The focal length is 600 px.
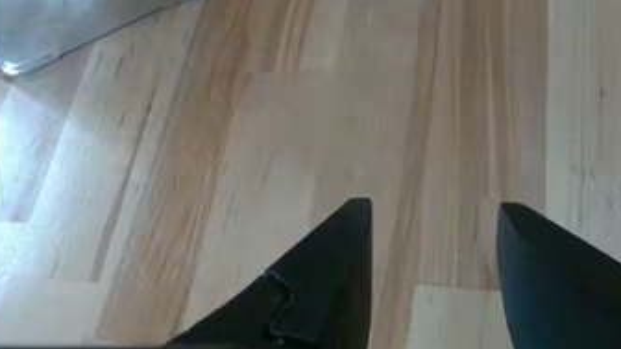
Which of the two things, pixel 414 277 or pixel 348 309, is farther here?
pixel 414 277

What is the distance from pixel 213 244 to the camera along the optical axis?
0.25 m

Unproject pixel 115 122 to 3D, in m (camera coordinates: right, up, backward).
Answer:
(-0.090, 0.025, -0.295)

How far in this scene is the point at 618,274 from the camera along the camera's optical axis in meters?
0.07

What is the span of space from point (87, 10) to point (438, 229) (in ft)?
0.67

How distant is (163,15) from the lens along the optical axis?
31.0 centimetres

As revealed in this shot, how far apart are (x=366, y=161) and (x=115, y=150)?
0.12 metres

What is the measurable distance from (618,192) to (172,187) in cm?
18.0

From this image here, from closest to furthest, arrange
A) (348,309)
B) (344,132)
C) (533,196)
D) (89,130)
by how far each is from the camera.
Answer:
(348,309)
(533,196)
(344,132)
(89,130)

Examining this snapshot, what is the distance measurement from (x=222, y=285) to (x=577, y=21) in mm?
175

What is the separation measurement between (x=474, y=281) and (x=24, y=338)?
0.613ft

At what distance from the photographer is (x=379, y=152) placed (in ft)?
0.78

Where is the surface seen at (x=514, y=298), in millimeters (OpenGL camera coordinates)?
(33, -20, -94)

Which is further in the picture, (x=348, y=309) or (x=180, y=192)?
(x=180, y=192)

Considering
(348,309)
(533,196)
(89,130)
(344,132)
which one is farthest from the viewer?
(89,130)

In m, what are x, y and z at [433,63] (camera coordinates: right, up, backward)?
(0.051, 0.046, -0.242)

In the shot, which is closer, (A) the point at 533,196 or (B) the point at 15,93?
(A) the point at 533,196

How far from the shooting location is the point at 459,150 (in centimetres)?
22.4

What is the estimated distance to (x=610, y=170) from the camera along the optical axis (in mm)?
199

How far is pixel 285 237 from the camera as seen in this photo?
0.786 ft

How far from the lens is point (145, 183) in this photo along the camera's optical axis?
275mm

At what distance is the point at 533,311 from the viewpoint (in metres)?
0.09

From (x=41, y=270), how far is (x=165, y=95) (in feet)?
0.30
